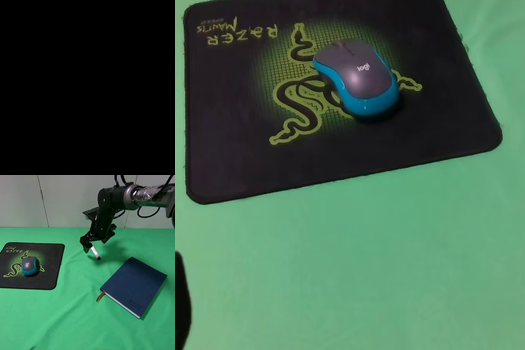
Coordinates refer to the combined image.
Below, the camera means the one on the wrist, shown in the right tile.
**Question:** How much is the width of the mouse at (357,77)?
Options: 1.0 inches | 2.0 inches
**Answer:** 2.0 inches

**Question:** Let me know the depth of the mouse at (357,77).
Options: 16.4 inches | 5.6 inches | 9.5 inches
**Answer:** 16.4 inches

